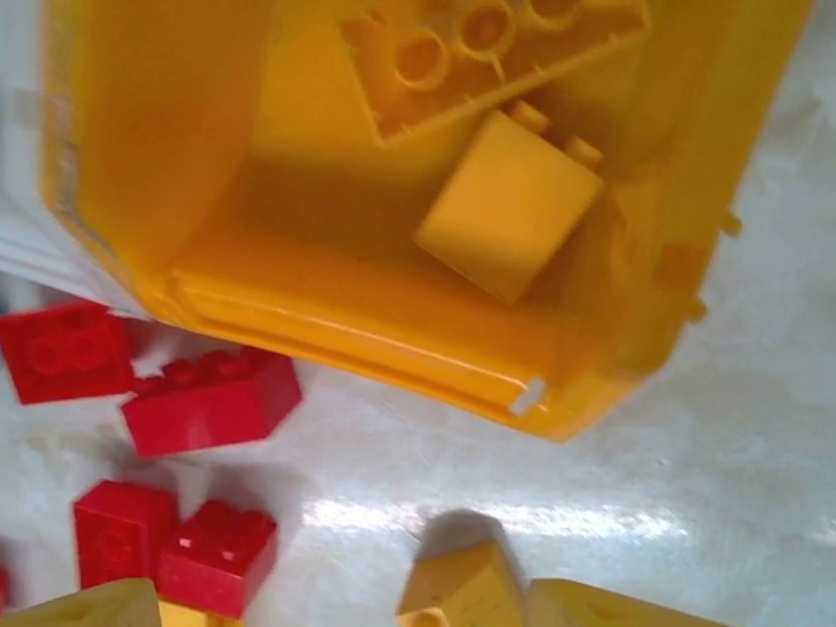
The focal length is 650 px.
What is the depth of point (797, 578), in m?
0.19
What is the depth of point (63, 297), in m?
0.23
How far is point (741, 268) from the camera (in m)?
0.17
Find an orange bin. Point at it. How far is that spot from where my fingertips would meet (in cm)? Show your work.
Where the fingertips would meet: at (342, 610), depth: about 9.3 cm
Orange bin: at (223, 210), depth: about 18.8 cm
Forward = object depth - fingertip depth = 18.8 - 9.3 = 9.5 cm
Right of the fingertips: about -3.4 cm
Down from the fingertips: about -8.0 cm
Straight-line distance = sqrt(forward^2 + right^2 + down^2) = sqrt(9.5^2 + (-3.4)^2 + (-8.0)^2) = 12.9 cm
